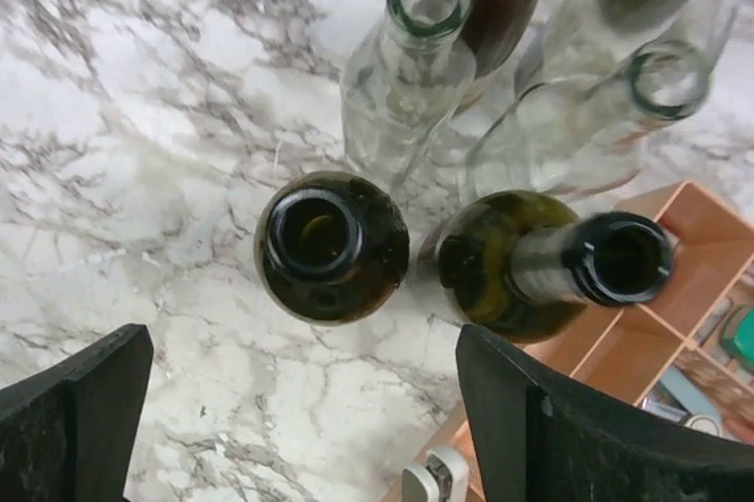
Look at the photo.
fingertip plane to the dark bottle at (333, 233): 34 millimetres.
